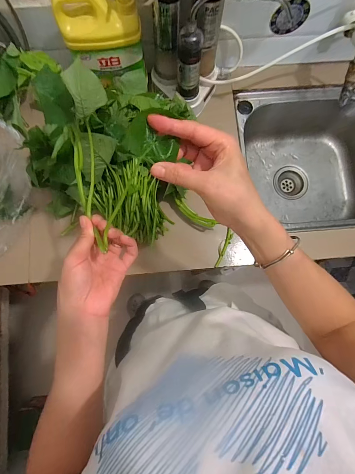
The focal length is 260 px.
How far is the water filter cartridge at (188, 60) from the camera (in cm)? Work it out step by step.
Opposite edges: (193, 20), (186, 100)
Real size ≈ 15.6 cm
Size in the image = √((193 − 186)² + (100 − 20)²) = 80 px
Depth = focal length × real size ÷ size in the image = 260 × 15.6 ÷ 80 = 50.7 cm
